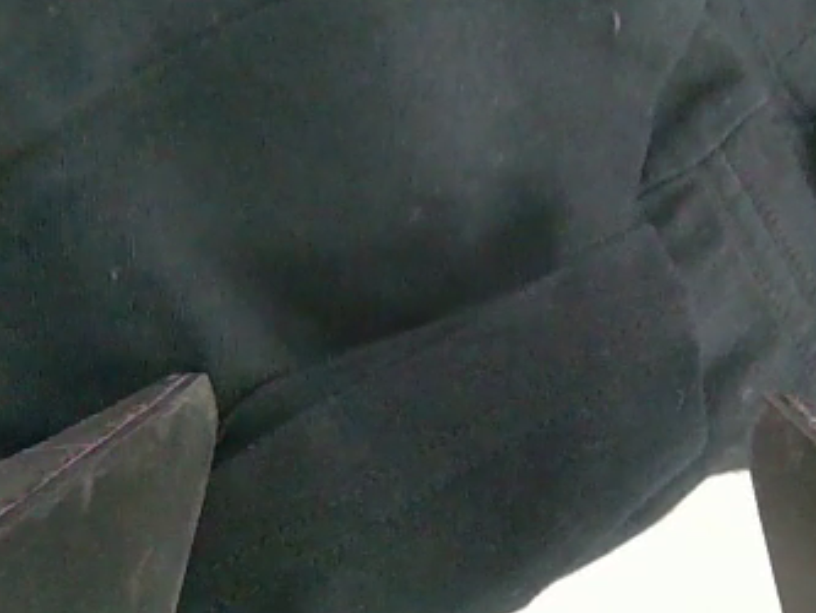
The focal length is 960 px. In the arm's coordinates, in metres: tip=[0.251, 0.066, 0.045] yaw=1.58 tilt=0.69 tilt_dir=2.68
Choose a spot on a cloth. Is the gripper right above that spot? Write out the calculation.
Cloth: at (410, 79)
Where the gripper would land: (446, 384)
Gap right in the picture ≈ -0.005 m
Gap up in the picture ≈ 0.051 m
Picture right, in the arm's axes = (cos(yaw), sin(yaw)) = (cos(1.58), sin(1.58)) = (-0.009, 1.000)
Picture up, in the arm's axes = (-sin(yaw), cos(yaw)) = (-1.000, -0.009)
Move = gap right * picture right + gap up * picture up = -0.005 * (-0.009, 1.000) + 0.051 * (-1.000, -0.009) = (-0.051, -0.005) m
Goal = tip + move = (0.251, 0.066) + (-0.051, -0.005) = (0.200, 0.061) m
Length of the move = sqrt((-0.051)^2 + (-0.005)^2) = 0.051 m
Lined up (within 0.02 m)? 0.051 >= 0.02, so no
